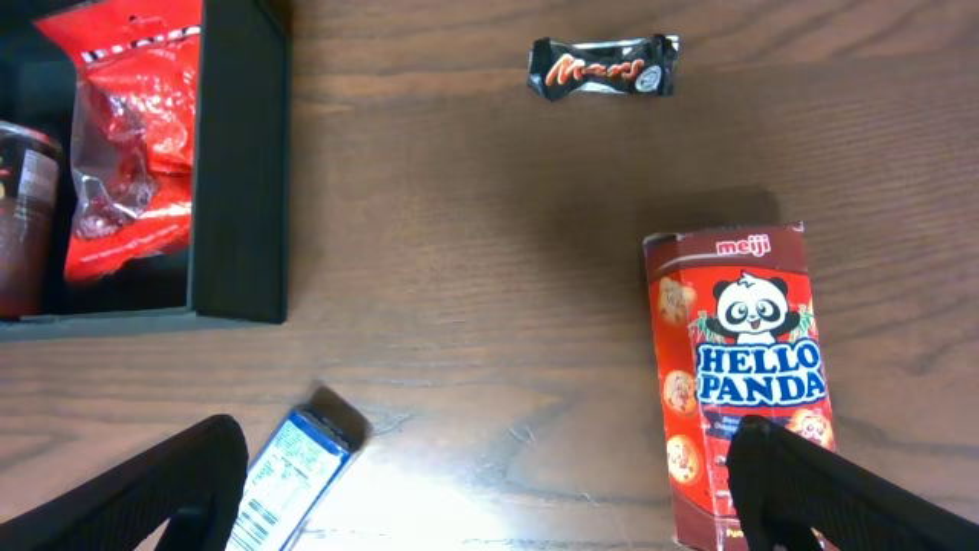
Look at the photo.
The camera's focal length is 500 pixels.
Relative to the end effector, the blue-and-white packet @ (291, 467) falls on the left.
From the fingertips, the distance to the Hello Panda box @ (742, 383) comes to 16.7 centimeters.
Moving straight along its axis, the tool tip reaches the level of the blue-and-white packet @ (291, 467) after 10.9 centimeters.
